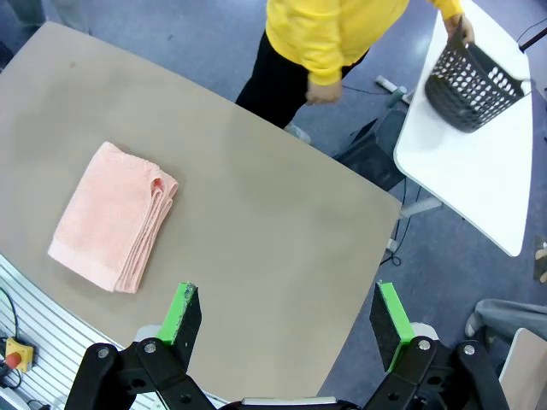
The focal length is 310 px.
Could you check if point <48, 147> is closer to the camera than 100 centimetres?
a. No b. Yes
b. Yes

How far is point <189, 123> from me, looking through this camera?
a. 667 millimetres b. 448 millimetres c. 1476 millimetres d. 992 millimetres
a. 667 millimetres

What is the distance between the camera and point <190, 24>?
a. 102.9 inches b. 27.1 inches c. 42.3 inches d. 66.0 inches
d. 66.0 inches

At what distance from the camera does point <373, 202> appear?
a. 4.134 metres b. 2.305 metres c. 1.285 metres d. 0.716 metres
d. 0.716 metres

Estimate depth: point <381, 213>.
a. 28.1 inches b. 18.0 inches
a. 28.1 inches

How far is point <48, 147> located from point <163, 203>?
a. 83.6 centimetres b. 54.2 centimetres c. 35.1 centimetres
c. 35.1 centimetres

